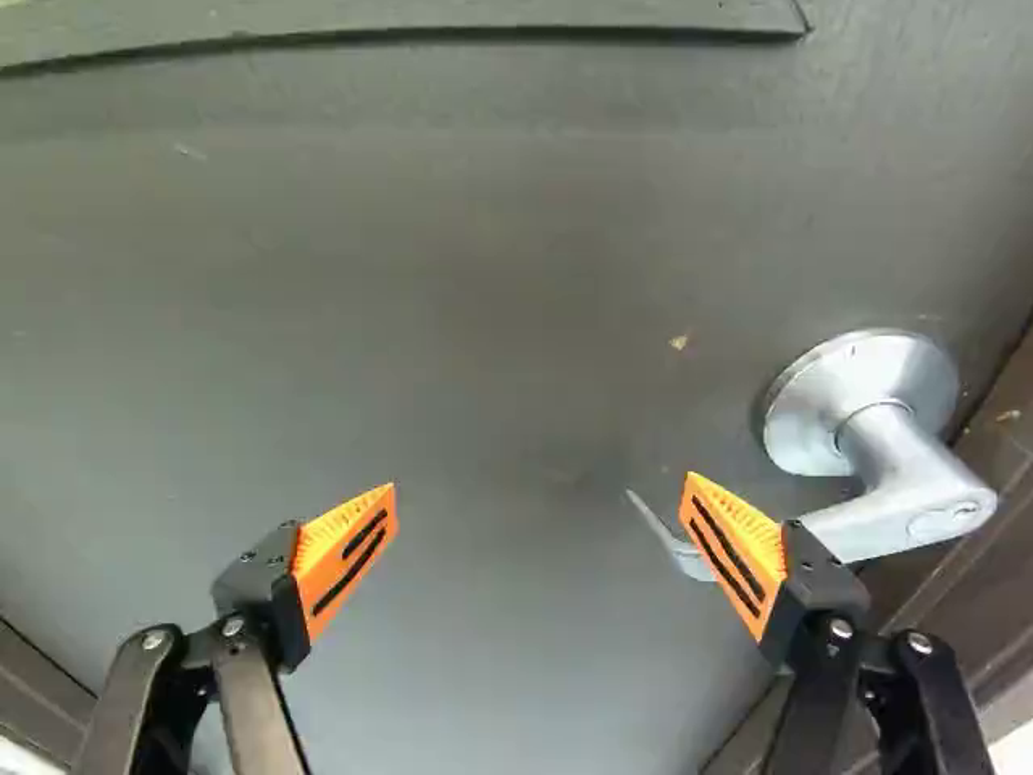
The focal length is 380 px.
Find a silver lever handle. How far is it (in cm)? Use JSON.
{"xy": [862, 404], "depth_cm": 18.2}
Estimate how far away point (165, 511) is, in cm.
29.2
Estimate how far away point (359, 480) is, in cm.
25.6
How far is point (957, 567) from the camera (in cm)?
19.6
